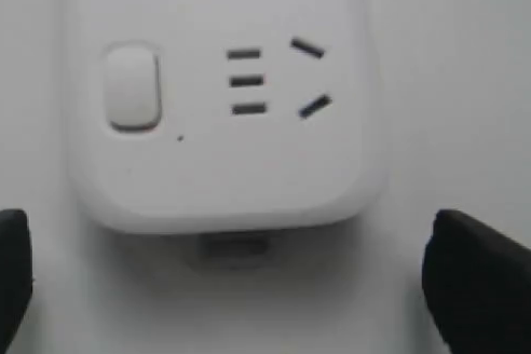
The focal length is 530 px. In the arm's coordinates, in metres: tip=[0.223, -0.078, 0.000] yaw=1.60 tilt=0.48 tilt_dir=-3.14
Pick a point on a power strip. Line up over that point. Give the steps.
Power strip: pixel (222, 81)
Where the gripper would land: (232, 260)
Gap right in the image ≈ -0.004 m
Gap up in the image ≈ 0.039 m
Image right, in the arm's axes = (cos(yaw), sin(yaw)) = (cos(1.60), sin(1.60)) = (-0.029, 1.000)
Image up, in the arm's axes = (-sin(yaw), cos(yaw)) = (-1.000, -0.029)
Move = gap right · image right + gap up · image up = -0.004 · (-0.029, 1.000) + 0.039 · (-1.000, -0.029) = (-0.039, -0.005) m
Target = tip + move = (0.223, -0.078) + (-0.039, -0.005) = (0.184, -0.083) m
Length of the move = √((-0.039)² + (-0.005)²) = 0.039 m
Lined up before moving (within 0.02 m)? 0.039 ≥ 0.02, so no
